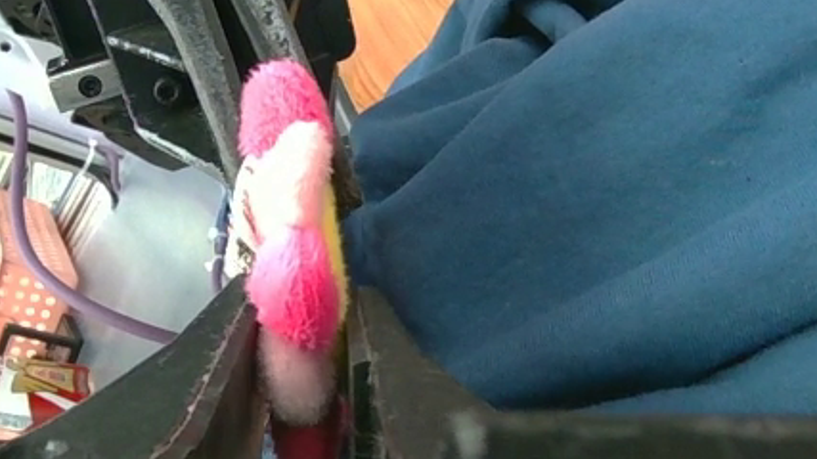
distance gripper fingertips→the teal-blue garment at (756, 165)? A rough figure will do.
-> 3 in
